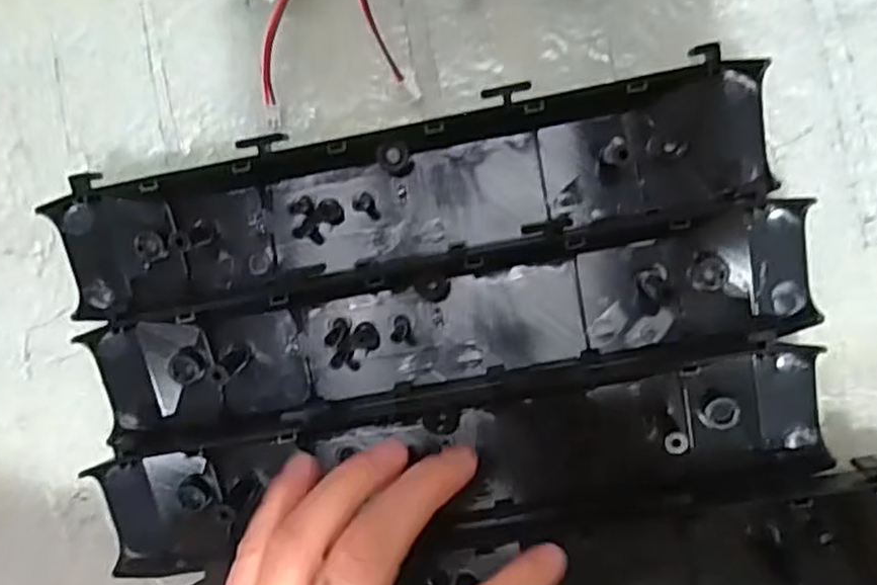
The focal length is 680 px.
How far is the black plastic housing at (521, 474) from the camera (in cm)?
26.1
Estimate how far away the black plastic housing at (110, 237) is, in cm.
25.9
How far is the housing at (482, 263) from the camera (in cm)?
25.7
